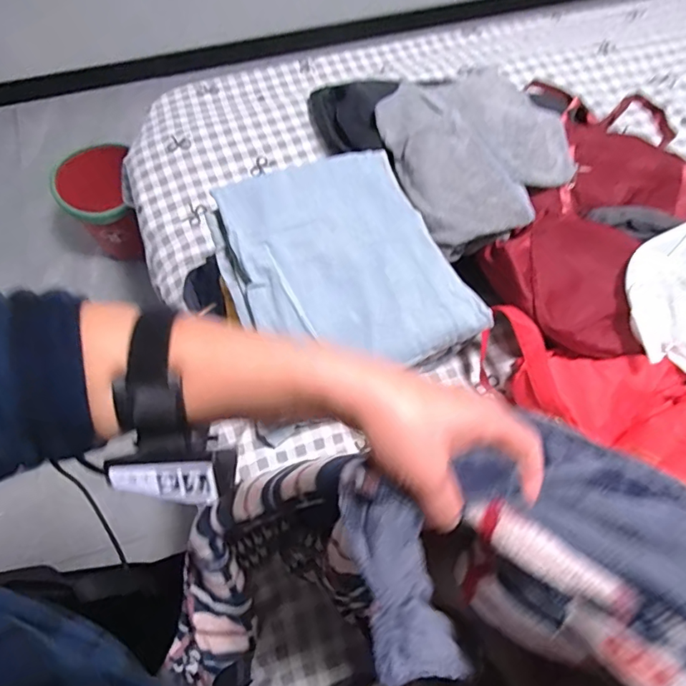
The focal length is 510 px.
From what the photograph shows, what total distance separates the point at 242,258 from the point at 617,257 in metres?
0.54

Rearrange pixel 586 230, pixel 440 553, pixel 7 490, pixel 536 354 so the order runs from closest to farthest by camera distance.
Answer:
pixel 440 553, pixel 536 354, pixel 586 230, pixel 7 490

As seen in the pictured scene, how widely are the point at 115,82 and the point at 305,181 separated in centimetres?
94.2

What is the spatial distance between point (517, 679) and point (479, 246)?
55.9 centimetres

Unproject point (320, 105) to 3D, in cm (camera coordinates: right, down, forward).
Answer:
(-3.9, -40.6, 87.5)

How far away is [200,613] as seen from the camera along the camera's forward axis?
616 millimetres

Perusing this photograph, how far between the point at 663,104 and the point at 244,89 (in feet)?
2.56

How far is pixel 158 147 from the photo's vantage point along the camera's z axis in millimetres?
860

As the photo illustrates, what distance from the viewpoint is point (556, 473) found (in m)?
0.30

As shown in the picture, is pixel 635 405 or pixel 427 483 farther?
pixel 635 405

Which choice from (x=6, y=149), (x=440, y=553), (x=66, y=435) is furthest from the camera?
(x=6, y=149)

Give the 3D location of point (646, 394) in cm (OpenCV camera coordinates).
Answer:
(42.8, 7.2, 72.0)

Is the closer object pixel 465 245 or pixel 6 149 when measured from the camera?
pixel 465 245

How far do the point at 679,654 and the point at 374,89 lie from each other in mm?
845

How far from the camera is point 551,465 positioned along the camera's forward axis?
301 mm

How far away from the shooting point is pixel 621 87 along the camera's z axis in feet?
3.19

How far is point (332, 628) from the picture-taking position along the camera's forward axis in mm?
638

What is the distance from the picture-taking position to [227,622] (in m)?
0.61

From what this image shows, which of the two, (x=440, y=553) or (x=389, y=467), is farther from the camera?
(x=440, y=553)

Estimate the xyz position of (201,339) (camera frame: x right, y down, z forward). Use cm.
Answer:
(-7.4, -0.2, 26.8)

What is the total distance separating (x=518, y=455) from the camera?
0.949 ft

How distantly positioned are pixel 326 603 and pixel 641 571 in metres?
0.50

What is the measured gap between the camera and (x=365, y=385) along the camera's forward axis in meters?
0.26
